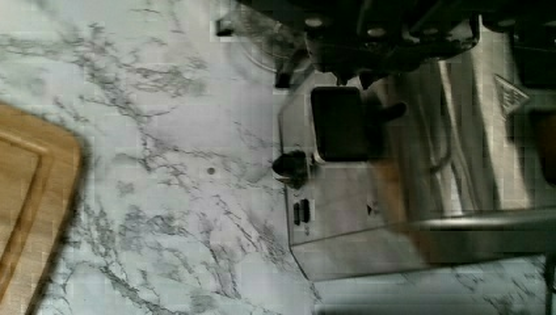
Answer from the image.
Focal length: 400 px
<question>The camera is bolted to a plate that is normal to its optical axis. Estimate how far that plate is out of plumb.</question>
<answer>66°</answer>
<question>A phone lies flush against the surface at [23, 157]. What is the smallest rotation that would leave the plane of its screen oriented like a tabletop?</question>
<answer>1°</answer>
